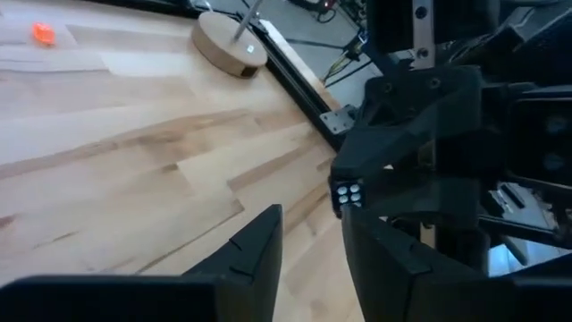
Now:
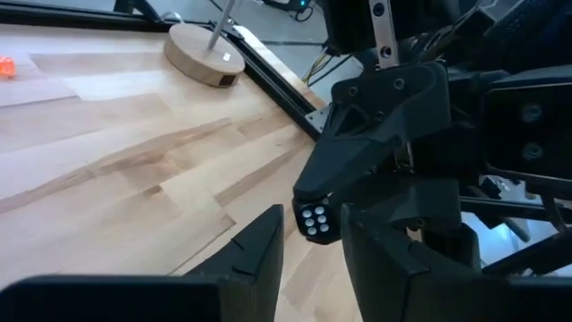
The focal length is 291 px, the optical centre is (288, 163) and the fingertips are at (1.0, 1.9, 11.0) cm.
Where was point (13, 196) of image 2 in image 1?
[44, 156]
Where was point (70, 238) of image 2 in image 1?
[90, 202]
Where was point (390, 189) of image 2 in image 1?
[412, 182]
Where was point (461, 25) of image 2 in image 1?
[490, 40]
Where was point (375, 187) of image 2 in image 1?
[397, 180]
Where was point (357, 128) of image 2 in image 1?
[386, 122]
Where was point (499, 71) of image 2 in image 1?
[527, 83]
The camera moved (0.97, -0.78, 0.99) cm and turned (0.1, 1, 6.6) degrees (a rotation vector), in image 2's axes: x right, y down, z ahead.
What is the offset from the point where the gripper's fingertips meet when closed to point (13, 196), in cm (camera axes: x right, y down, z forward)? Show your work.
In image 1: (44, 156)
Lens distortion: small
Without the rotation = (44, 156) rotated by (-0.1, -1, -6.6) degrees = (36, 185)
Disparity in x = 36 - 13 = 23 px
Pixels from centre = 36 - 288 = -252 px
Depth = (focal length × move right - pixels from centre × move ahead) / disparity = (291 × 0.97 - (-252) × 0.99) / 23 = (282.27 - (-249.48)) / 23 = 531.75 / 23 = 23.1 cm
Right of the camera ≈ -22.1 cm
Down from the camera ≈ 2.6 cm
From the fingertips = (right, down, depth) - fingertips = (-22.1, 2.6, 23.1) - (1.0, 1.9, 11.0) = (-23.1, 0.7, 12.1) cm
If I closed now, would that point be between the fingertips? no
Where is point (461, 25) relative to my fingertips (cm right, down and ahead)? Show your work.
In image 1: (490, 40)
Lens distortion: small
Without the rotation = (490, 40) rotated by (-0.1, -1, -6.6) degrees = (467, 20)
Disparity in x = 467 - 461 = 6 px, too small to triangulate
Depth ≈ 21.8 cm
Right of the camera ≈ 13.2 cm
Down from the camera ≈ -10.5 cm
From the fingertips = (right, down, depth) - fingertips = (13.2, -10.5, 21.8) - (1.0, 1.9, 11.0) = (12.2, -12.4, 10.8) cm
If I closed now, would that point be between the fingertips? no
